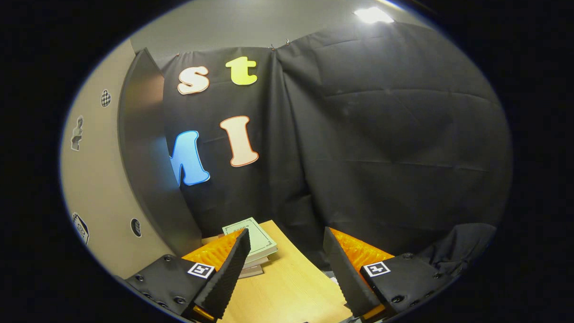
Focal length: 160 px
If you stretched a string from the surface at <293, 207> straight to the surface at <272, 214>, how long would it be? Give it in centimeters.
15.1 cm or so.
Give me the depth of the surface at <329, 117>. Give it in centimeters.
I'd estimate 71.0 cm.
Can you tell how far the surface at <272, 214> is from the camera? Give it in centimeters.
It's about 94.7 cm away.
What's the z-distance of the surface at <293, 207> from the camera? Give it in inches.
Depth: 37.2 in.
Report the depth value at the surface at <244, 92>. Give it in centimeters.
The surface at <244, 92> sits about 80.6 cm away.
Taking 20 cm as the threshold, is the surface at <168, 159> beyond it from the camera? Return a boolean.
True
